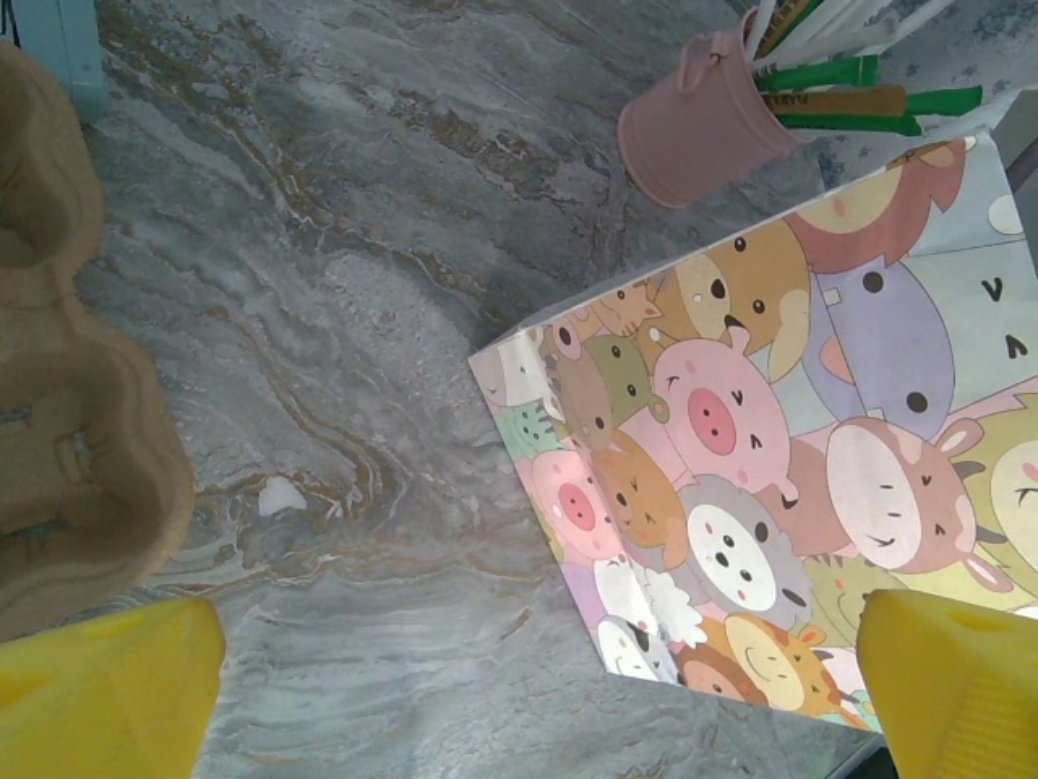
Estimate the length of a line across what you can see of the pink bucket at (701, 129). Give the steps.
Real size ≈ 8.8 cm
Opposite edges: (677, 65), (734, 179)
Size in pixels = √((734 - 677)² + (179 - 65)²) = 127 px
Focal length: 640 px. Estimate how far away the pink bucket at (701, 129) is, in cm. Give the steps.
Distance = focal length × real size / size in pixels = 640 × 8.8 / 127 = 44.3 cm
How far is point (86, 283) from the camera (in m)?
0.268
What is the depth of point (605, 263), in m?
0.451
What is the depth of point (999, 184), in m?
0.152
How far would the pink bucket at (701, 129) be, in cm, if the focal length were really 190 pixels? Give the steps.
Distance = focal length × real size / size in pixels = 190 × 8.8 / 127 = 13.2 cm
